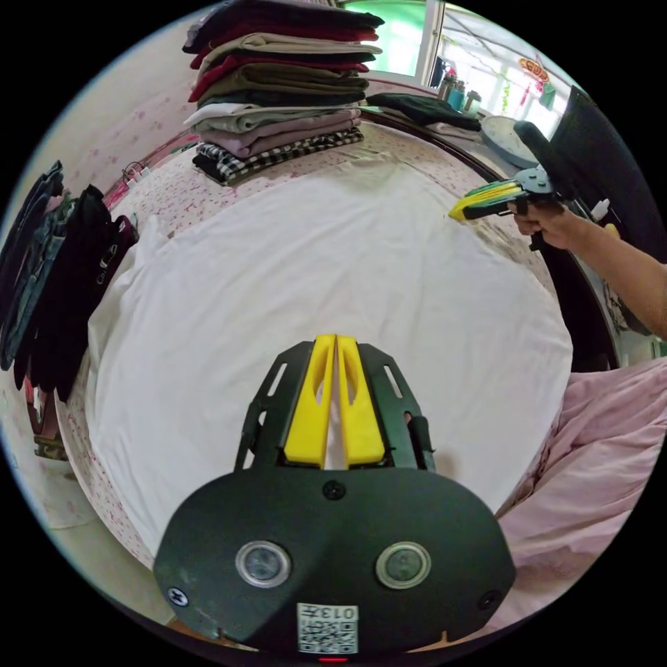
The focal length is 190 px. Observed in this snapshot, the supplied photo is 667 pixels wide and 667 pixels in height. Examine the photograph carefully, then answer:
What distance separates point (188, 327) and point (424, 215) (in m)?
0.348

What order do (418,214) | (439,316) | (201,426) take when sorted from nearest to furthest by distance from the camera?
(201,426)
(439,316)
(418,214)

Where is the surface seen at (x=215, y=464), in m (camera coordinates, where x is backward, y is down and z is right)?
(-0.142, 0.119, -0.116)

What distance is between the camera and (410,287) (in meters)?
0.199

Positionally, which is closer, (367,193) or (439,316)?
(439,316)

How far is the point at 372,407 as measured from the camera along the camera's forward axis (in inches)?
3.04

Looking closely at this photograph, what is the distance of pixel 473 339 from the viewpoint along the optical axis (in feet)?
0.597

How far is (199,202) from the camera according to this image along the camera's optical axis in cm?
25.5

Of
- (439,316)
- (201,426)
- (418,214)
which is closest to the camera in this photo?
(201,426)

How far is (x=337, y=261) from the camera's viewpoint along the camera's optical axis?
206mm

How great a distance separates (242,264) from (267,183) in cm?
19.1

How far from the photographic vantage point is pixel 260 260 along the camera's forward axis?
0.208 m

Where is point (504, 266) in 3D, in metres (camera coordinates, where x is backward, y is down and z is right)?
(-0.218, -0.111, 0.254)

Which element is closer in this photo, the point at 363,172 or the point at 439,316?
the point at 439,316

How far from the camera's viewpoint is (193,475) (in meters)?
0.136

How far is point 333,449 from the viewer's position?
0.150 metres

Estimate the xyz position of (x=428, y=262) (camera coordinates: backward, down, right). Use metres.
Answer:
(-0.211, -0.094, 0.111)

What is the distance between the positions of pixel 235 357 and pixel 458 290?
0.254 m

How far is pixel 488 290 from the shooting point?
20.3cm

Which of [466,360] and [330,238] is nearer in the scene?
[466,360]

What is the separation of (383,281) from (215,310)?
18.5cm

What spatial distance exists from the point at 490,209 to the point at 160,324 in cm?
47.1
